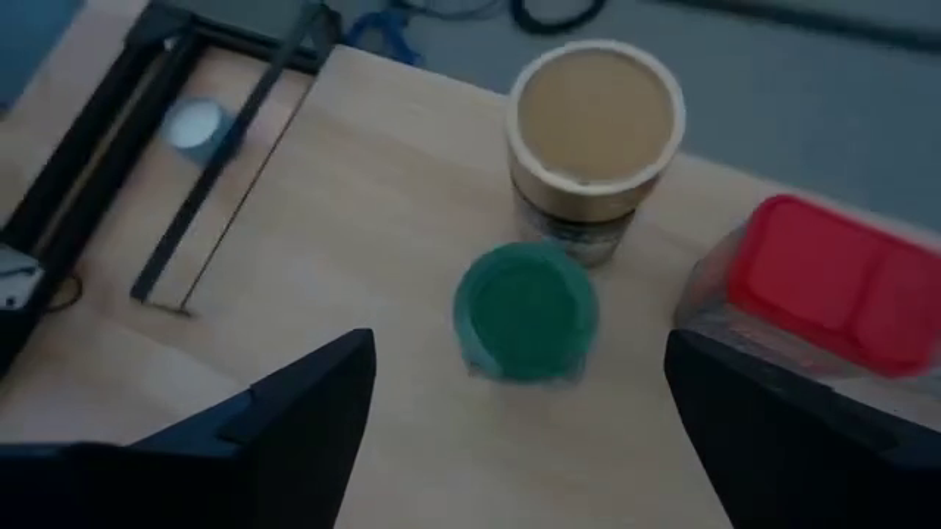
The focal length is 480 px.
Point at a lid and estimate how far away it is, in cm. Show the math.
Position in the image: (524, 300)
Edges: (455, 311), (597, 311)
Size in the image = 597 - 455 = 142 px
Actual size ≈ 4.4 cm
Distance = focal length · actual size / size in the image = 480 · 4.4 / 142 = 14.9 cm
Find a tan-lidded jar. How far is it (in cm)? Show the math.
Position in the image: (596, 116)
Edges: (510, 106), (654, 179)
Size in the image = √((654 - 510)² + (179 - 106)²) = 161 px
Actual size ≈ 5.2 cm
Distance = focal length · actual size / size in the image = 480 · 5.2 / 161 = 15.5 cm
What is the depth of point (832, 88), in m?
1.216
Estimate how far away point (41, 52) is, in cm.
57.5
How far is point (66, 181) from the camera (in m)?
0.477
